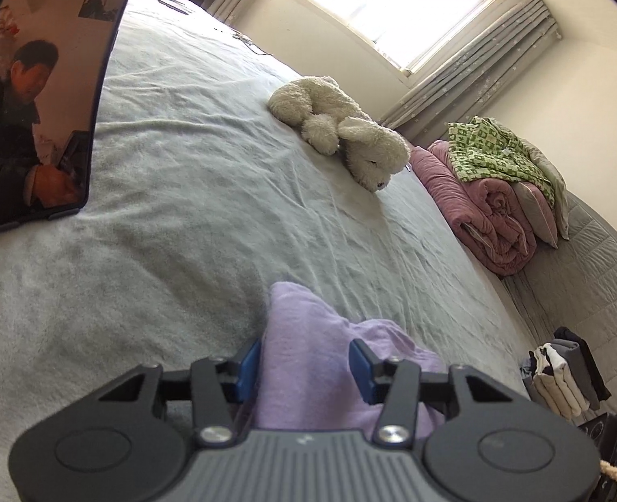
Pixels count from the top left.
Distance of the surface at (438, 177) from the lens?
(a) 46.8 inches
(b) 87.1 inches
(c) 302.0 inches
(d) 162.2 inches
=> (a)
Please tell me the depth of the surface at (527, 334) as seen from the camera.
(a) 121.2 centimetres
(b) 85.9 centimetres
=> (b)
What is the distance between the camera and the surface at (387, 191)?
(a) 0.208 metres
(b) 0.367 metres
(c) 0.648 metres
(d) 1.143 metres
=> (c)
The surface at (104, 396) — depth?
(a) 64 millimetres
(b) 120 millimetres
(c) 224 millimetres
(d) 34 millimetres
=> (a)
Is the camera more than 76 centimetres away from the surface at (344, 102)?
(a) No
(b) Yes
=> (a)
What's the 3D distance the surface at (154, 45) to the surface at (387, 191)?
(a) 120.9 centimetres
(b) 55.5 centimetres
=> (b)
